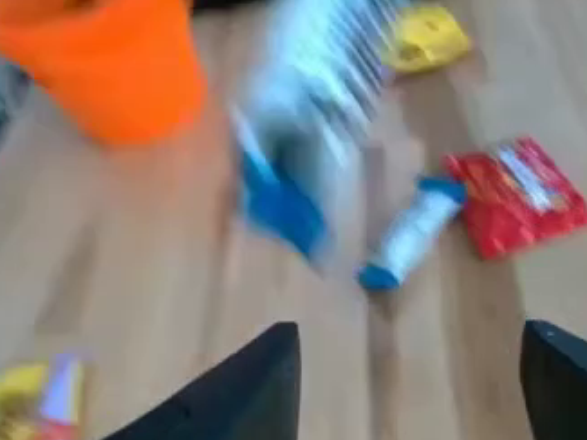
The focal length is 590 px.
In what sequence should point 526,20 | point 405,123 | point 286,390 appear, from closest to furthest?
point 286,390 < point 405,123 < point 526,20

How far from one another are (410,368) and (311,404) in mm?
55

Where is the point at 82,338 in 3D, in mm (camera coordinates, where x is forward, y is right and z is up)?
(374, -128, -73)

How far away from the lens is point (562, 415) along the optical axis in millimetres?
83

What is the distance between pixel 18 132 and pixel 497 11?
0.424 metres

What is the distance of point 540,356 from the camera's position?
0.298 ft

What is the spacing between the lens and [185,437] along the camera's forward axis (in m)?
0.064

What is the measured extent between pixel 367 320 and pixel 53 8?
13.96 inches

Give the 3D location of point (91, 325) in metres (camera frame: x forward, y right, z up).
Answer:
(0.379, -0.124, -0.066)

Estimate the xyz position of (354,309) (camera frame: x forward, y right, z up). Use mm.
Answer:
(335, 36, -51)

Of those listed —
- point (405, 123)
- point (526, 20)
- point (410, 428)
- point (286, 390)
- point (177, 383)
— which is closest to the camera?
point (286, 390)

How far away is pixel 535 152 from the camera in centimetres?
36.9

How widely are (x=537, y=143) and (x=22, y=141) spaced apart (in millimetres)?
421

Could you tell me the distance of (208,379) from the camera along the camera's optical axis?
80 mm

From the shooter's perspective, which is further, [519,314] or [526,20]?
[526,20]

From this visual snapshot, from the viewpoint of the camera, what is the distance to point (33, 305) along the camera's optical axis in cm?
40.3

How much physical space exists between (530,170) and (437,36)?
0.164 metres

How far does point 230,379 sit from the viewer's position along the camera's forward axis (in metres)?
0.080

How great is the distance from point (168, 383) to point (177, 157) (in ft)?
0.624

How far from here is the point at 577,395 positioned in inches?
3.07

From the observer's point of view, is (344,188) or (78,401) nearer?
(78,401)

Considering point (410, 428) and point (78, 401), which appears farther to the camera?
point (78, 401)

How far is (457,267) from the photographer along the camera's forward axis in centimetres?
33.4
